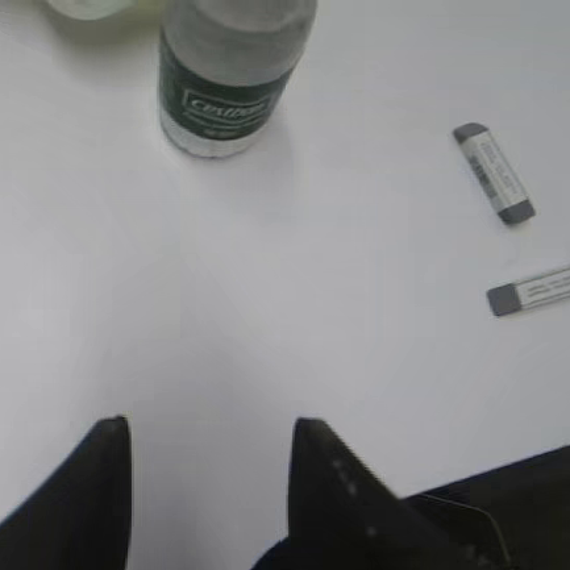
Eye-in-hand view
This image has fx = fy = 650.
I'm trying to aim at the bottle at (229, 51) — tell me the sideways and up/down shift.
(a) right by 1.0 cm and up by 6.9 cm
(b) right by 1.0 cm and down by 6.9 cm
(a) right by 1.0 cm and up by 6.9 cm
